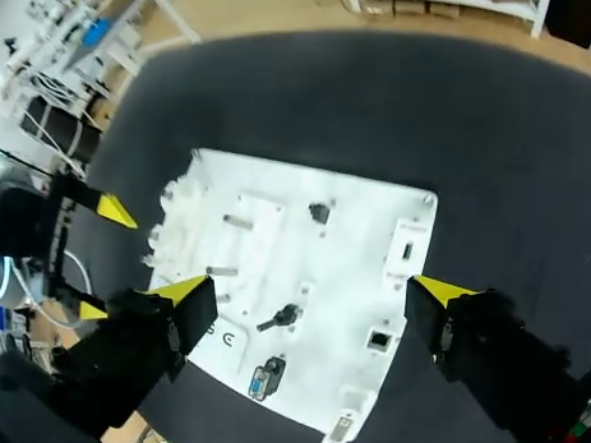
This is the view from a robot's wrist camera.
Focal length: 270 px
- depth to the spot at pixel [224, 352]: 26 cm
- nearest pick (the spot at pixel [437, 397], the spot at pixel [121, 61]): the spot at pixel [437, 397]
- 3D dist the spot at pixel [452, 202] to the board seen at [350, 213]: 9 cm
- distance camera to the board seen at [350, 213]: 24 cm
